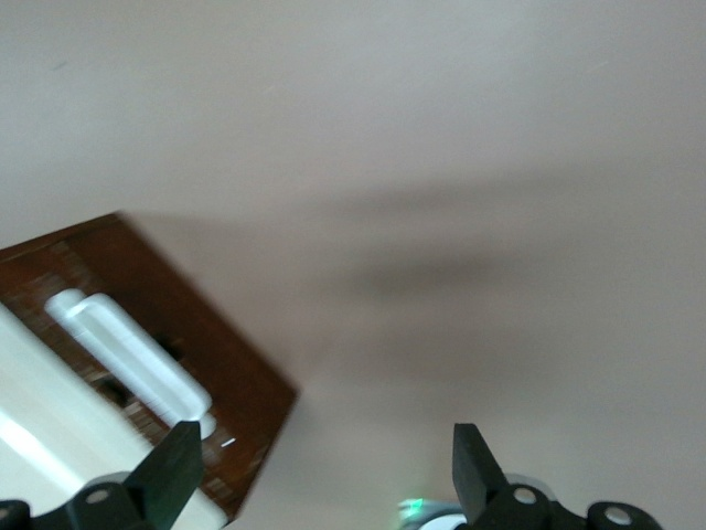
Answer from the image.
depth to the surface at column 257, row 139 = 493 mm
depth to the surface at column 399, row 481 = 661 mm
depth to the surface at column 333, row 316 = 567 mm
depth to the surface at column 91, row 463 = 356 mm
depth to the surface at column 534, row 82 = 415 mm
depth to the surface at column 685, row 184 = 424 mm
